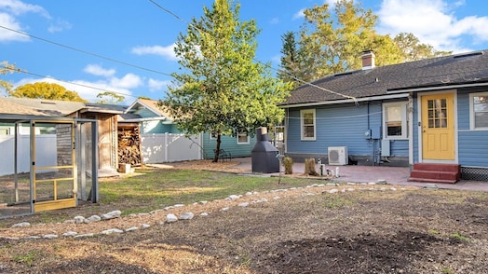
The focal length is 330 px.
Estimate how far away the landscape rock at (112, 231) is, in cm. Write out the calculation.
Endpoints: (100, 232), (123, 230)
Real span: about 31.6 cm
Span in the image = sqrt((123 - 100)^2 + (232 - 230)^2) = 23 px
Depth = focal length * real span / span in the image = 330 * 31.6 / 23 = 453.4 cm
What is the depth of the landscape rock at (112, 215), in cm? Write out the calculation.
Endpoints: (100, 216), (121, 212)
Real span: about 39.1 cm
Span in the image = sqrt((121 - 100)^2 + (216 - 212)^2) = 21 px
Depth = focal length * real span / span in the image = 330 * 39.1 / 21 = 614.4 cm
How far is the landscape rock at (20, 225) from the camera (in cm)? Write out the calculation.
Endpoints: (11, 226), (30, 223)
Real span: about 31.3 cm
Span in the image = sqrt((30 - 11)^2 + (226 - 223)^2) = 19 px
Depth = focal length * real span / span in the image = 330 * 31.3 / 19 = 543.6 cm
